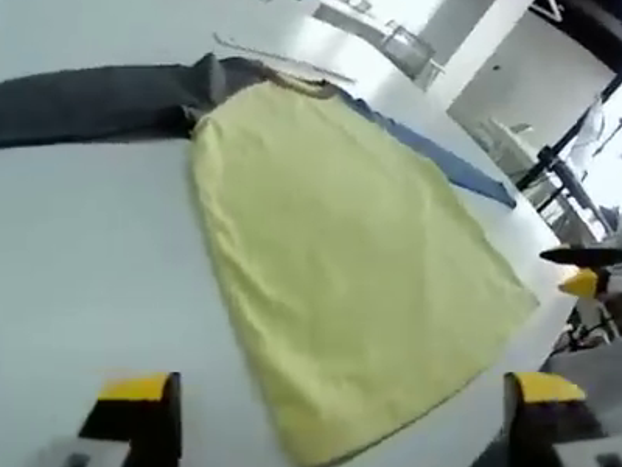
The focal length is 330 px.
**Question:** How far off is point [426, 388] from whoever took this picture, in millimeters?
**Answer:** About 191 mm from the camera.

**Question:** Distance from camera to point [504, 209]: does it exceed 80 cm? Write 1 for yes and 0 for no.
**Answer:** 0

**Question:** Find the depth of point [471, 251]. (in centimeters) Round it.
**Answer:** About 35 cm.

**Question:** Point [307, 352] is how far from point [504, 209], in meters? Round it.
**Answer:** Around 0.54 m, point to point.

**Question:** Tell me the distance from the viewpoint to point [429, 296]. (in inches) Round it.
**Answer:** 10 in.

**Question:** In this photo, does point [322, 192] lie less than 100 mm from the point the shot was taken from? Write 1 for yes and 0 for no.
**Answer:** 0

